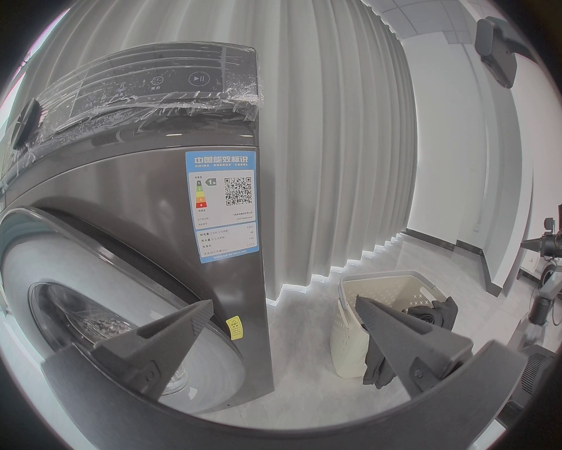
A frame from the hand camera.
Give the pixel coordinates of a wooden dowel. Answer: not in frame
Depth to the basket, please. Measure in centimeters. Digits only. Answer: 35.1
